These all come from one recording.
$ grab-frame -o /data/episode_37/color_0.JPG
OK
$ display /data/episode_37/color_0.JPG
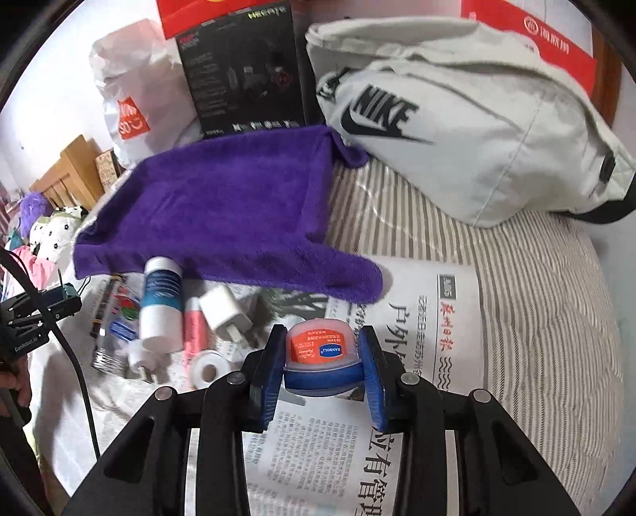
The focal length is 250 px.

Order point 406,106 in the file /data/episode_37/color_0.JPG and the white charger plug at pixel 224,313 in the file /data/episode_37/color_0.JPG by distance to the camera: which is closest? white charger plug at pixel 224,313 in the file /data/episode_37/color_0.JPG
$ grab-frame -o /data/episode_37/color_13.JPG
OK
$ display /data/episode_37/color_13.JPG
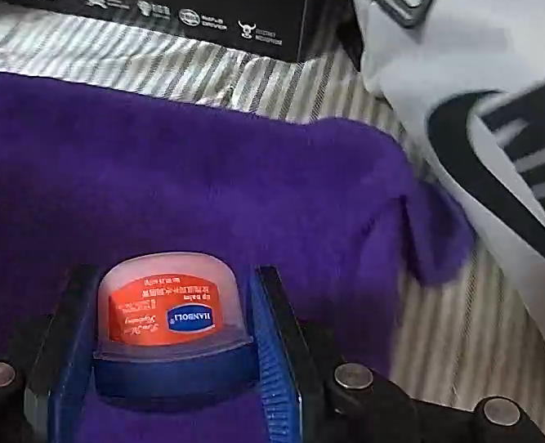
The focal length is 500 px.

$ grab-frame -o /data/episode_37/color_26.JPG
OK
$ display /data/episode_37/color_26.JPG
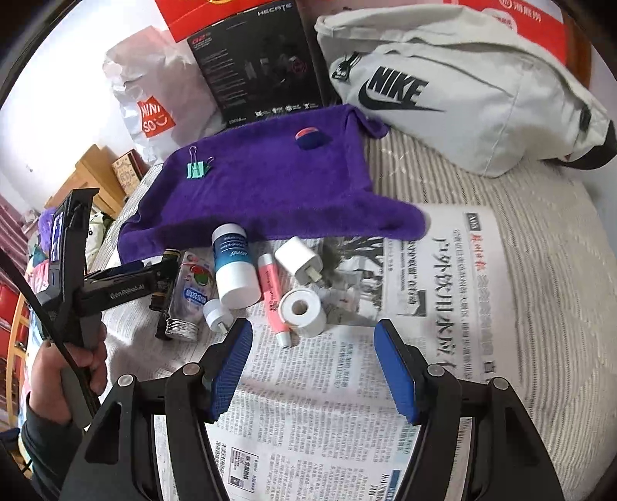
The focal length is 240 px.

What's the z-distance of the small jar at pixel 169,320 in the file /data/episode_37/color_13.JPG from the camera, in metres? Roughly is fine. 0.10
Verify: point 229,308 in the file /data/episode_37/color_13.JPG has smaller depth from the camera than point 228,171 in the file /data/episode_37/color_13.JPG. Yes
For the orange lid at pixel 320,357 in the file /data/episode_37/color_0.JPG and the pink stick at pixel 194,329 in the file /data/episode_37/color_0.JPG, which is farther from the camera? pink stick
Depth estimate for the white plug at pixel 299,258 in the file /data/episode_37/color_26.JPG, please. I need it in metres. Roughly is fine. 0.19
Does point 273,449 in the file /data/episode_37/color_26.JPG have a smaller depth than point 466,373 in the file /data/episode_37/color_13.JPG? Yes
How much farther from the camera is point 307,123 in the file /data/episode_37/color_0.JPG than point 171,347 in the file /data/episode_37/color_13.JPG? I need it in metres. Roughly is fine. 0.25
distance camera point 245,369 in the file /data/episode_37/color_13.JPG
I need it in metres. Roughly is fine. 0.10
